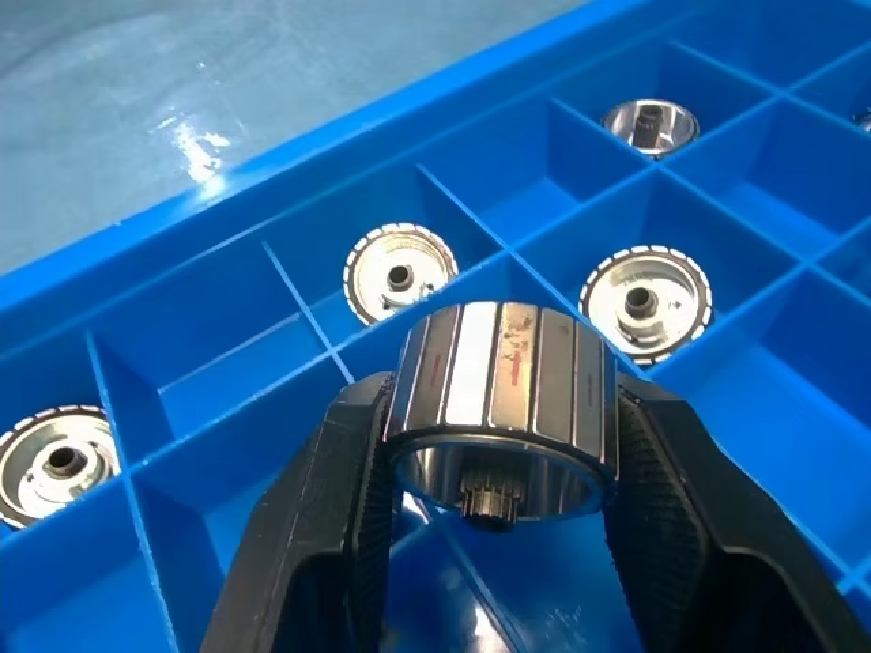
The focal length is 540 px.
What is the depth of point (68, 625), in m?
0.140
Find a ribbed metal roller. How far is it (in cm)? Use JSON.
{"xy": [500, 427], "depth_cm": 7.0}
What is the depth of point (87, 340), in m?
0.148
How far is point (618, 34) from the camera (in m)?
0.189
